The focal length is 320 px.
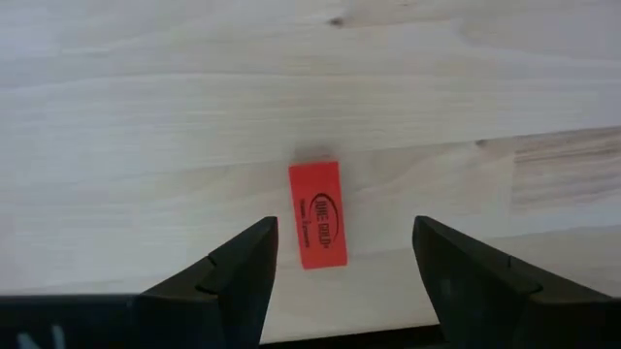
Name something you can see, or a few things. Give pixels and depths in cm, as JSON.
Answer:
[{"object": "red-orange eraser", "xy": [317, 213], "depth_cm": 13.2}]

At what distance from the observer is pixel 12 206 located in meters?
0.13

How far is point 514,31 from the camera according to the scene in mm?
119

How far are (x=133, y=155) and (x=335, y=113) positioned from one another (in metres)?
0.08

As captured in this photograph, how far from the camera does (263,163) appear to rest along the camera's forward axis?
13.0cm

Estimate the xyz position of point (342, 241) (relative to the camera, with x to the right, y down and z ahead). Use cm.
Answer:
(1.3, 2.8, 13.8)

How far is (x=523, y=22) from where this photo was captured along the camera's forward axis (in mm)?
119

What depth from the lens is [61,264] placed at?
13.9 cm

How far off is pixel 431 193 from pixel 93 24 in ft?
0.48

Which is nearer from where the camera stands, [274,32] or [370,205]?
[274,32]

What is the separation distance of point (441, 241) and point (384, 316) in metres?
0.09

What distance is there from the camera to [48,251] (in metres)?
0.14

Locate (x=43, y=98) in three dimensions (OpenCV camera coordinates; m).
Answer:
(-0.103, -0.030, 0.118)

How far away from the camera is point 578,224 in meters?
0.15

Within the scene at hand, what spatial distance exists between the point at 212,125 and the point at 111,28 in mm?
49

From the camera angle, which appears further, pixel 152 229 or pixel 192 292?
pixel 152 229

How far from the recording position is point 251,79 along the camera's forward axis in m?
0.12
